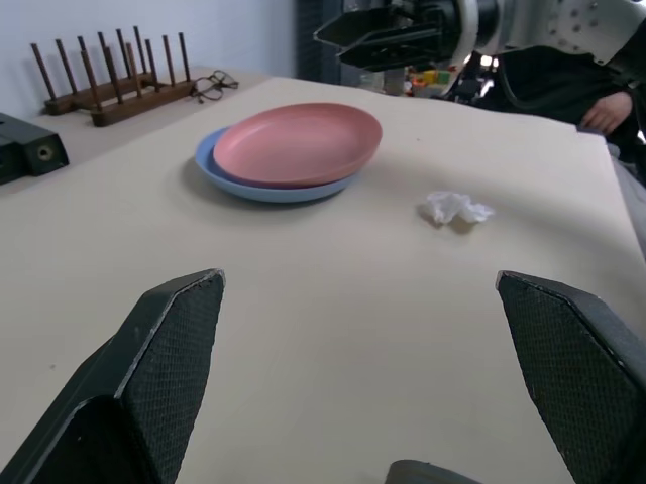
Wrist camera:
Prompt: From where this photo was taken, how far away is pixel (313, 110)? Report lengths in inches.
Response: Approx. 20.9 inches

Prompt: does the light blue plate at pixel (215, 167) sit further than 37 inches away from the lens
Response: No

Prompt: Identify the one closer to the camera: pixel (157, 435) or pixel (379, 465).
Response: Pixel (157, 435)

Prompt: Please report the distance between the lens and pixel (411, 19). Report lengths in inches.
Response: Approx. 12.5 inches

